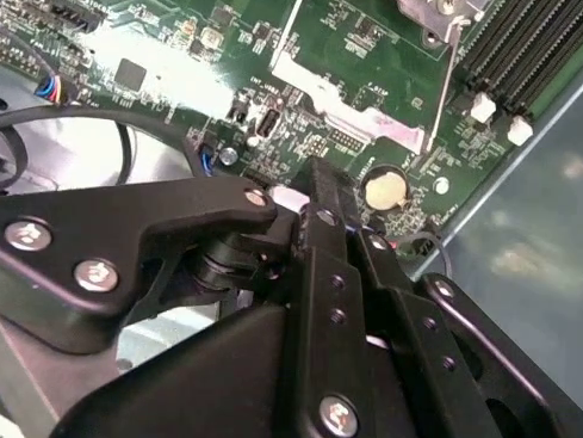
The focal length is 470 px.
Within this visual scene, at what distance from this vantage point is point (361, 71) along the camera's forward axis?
7.82 inches

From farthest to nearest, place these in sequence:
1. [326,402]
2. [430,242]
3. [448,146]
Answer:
[430,242] > [448,146] > [326,402]

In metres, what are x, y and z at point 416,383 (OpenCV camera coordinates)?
(0.022, 0.028, 0.082)

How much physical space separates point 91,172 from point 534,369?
21.1cm

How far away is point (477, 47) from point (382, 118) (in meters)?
0.071

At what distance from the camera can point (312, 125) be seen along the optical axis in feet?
0.693

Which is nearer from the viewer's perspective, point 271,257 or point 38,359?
point 38,359

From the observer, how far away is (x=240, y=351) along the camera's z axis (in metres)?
0.075

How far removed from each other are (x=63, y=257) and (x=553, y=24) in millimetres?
202

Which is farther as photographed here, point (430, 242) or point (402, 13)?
point (430, 242)

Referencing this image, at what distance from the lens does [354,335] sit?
0.081 metres

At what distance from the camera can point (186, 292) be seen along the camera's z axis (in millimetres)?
105

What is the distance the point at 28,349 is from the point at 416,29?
0.180m

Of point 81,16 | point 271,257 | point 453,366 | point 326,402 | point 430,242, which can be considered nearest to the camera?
point 326,402

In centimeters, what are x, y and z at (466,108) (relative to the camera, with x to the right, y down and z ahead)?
(7.7, -4.9, 20.5)

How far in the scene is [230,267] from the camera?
10.9 centimetres

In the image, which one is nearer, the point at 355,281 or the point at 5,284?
the point at 5,284

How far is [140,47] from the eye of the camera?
0.626ft

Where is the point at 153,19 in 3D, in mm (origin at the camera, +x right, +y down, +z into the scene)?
(-55, -79, 185)

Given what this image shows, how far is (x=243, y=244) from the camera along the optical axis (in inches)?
4.28

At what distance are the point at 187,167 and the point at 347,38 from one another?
99 millimetres

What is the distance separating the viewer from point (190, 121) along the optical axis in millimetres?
209

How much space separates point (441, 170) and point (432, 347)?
0.153 m
